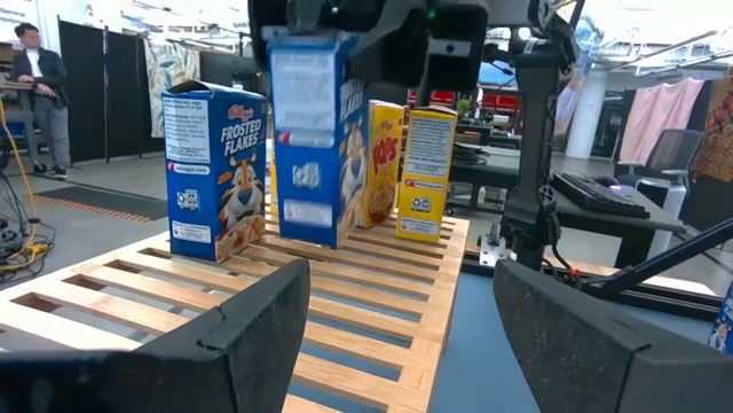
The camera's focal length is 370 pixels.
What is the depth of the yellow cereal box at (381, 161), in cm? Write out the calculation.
Physical size ≈ 12.2 cm
Edge pixels: (374, 224), (388, 103)
Size in the image = √((388 − 374)² + (224 − 103)²) = 122 px
Depth = focal length × physical size ÷ size in the image = 370 × 12.2 ÷ 122 = 37.0 cm
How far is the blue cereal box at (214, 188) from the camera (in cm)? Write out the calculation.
Physical size ≈ 12.1 cm
Edge pixels: (214, 85), (214, 259)
Size in the image = 259 − 85 = 174 px
Depth = focal length × physical size ÷ size in the image = 370 × 12.1 ÷ 174 = 25.7 cm
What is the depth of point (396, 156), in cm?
40.6
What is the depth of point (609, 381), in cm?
6.2
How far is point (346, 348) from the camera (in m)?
0.194
